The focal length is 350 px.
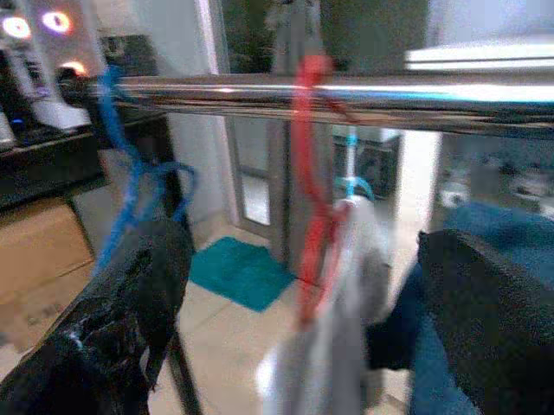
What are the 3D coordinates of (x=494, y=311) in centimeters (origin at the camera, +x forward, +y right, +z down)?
(7.0, 4.4, 2.2)

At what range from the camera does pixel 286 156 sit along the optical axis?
3.555ft

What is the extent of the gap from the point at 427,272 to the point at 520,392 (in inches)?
1.47

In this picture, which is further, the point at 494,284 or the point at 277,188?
the point at 277,188

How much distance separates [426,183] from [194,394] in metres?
0.512

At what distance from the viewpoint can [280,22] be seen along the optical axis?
2.905 feet

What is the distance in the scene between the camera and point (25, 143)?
1.017 metres

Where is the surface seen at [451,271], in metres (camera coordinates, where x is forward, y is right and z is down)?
(0.086, 0.043, 0.017)

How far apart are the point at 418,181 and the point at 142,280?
64.5 centimetres

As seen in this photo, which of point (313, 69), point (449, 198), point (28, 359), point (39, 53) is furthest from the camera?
point (39, 53)

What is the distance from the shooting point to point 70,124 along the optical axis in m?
1.063

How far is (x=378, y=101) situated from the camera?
0.141 meters

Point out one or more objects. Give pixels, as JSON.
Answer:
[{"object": "red hanger", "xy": [303, 152]}]

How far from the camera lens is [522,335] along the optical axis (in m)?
0.063

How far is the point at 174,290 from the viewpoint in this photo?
82 mm

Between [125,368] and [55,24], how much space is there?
1.192m

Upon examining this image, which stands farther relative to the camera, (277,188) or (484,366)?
(277,188)

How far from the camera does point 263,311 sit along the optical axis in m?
1.175
